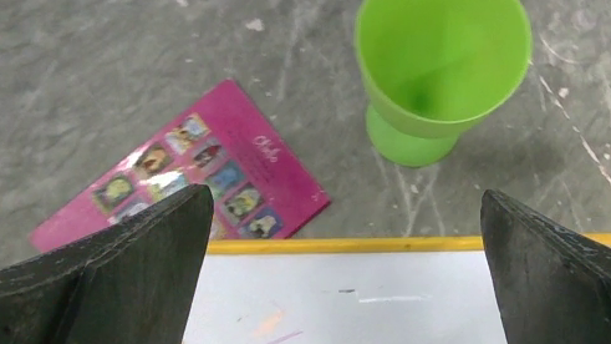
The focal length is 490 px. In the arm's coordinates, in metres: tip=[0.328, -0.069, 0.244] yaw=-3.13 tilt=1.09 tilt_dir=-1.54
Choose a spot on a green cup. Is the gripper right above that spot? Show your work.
Green cup: pixel (443, 29)
Spot straight below the gripper: (366, 228)
Error right in the picture ≈ 0.048 m
Error up in the picture ≈ 0.112 m
Picture right, in the arm's axes = (cos(yaw), sin(yaw)) = (cos(-3.13), sin(-3.13)) = (-1.000, -0.012)
Picture up, in the arm's axes = (-sin(yaw), cos(yaw)) = (0.012, -1.000)
Move = error right · picture right + error up · picture up = 0.048 · (-1.000, -0.012) + 0.112 · (0.012, -1.000) = (-0.047, -0.113) m
Goal = tip + move = (0.328, -0.069) + (-0.047, -0.113) = (0.281, -0.182) m
Length of the move = √((-0.047)² + (-0.113)²) = 0.122 m
Lined up (within 0.02 m)? 0.122 ≥ 0.02, so no
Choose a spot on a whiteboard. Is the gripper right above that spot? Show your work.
Whiteboard: pixel (314, 343)
Spot straight below the gripper: (366, 228)
Error right in the picture ≈ -0.026 m
Error up in the picture ≈ -0.065 m
Picture right, in the arm's axes = (cos(yaw), sin(yaw)) = (cos(-3.13), sin(-3.13)) = (-1.000, -0.012)
Picture up, in the arm's axes = (-sin(yaw), cos(yaw)) = (0.012, -1.000)
Move = error right · picture right + error up · picture up = -0.026 · (-1.000, -0.012) + (-0.065) · (0.012, -1.000) = (0.025, 0.065) m
Goal = tip + move = (0.328, -0.069) + (0.025, 0.065) = (0.353, -0.004) m
Length of the move = √(0.025² + 0.065²) = 0.070 m
Lined up (within 0.02 m)? 0.070 ≥ 0.02, so no
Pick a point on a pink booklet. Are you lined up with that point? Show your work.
Pink booklet: pixel (219, 143)
Spot straight below the gripper: (366, 228)
Error right in the picture ≈ -0.116 m
Error up in the picture ≈ 0.065 m
Picture right, in the arm's axes = (cos(yaw), sin(yaw)) = (cos(-3.13), sin(-3.13)) = (-1.000, -0.012)
Picture up, in the arm's axes = (-sin(yaw), cos(yaw)) = (0.012, -1.000)
Move = error right · picture right + error up · picture up = -0.116 · (-1.000, -0.012) + 0.065 · (0.012, -1.000) = (0.117, -0.064) m
Goal = tip + move = (0.328, -0.069) + (0.117, -0.064) = (0.445, -0.133) m
Length of the move = √(0.117² + (-0.064)²) = 0.133 m
Lined up (within 0.02 m)? 0.133 ≥ 0.02, so no
